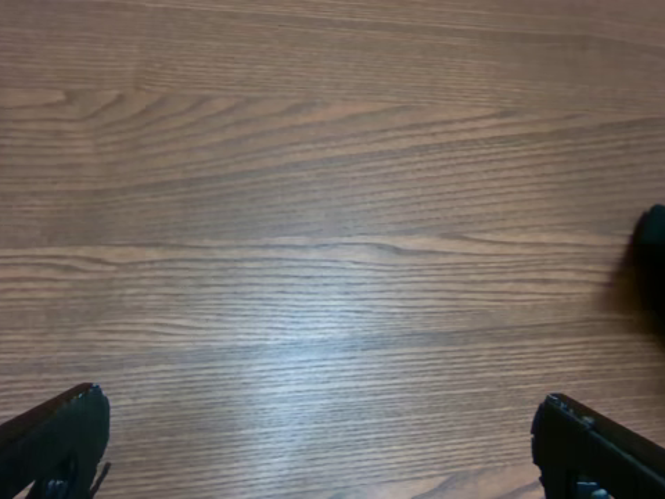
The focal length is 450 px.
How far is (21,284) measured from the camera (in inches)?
10.49

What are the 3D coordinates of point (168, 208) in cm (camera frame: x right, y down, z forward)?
(-11.2, -2.8, 30.4)

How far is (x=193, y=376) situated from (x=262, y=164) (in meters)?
0.156

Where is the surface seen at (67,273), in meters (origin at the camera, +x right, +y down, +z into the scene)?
(-0.165, 0.015, 0.274)

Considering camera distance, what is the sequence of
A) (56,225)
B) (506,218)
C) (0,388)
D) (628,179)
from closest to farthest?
1. (0,388)
2. (56,225)
3. (506,218)
4. (628,179)

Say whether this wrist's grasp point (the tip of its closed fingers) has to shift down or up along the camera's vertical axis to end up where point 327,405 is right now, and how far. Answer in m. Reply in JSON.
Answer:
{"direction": "down", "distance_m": 0.063}

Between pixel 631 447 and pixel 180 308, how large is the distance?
0.840 ft

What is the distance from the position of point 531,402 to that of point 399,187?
18.0cm

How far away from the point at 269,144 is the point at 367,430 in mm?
212

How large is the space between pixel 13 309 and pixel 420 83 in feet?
1.145

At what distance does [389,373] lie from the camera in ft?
0.971

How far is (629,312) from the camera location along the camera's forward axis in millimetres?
355

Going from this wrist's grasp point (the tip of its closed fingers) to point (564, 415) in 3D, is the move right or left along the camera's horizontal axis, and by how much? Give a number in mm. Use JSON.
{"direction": "right", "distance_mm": 47}

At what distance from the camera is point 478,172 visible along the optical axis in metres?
0.373

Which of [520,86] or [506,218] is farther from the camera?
[520,86]

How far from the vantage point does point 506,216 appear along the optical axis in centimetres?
36.3

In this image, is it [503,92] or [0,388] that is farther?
[503,92]

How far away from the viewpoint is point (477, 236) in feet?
1.147

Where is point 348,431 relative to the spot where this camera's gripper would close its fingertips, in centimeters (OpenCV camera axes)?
(1.2, 7.9, 18.2)

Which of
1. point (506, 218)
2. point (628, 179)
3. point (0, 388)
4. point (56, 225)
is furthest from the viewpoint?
point (628, 179)

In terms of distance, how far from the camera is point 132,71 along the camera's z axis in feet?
1.107

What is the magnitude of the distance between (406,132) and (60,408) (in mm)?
337

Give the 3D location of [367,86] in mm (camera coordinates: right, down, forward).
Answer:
(30, -138, 382)

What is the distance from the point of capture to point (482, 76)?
415 millimetres

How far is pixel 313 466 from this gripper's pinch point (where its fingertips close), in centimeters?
19.6

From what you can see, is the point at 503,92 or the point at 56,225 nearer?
the point at 56,225

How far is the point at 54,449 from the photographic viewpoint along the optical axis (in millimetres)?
77
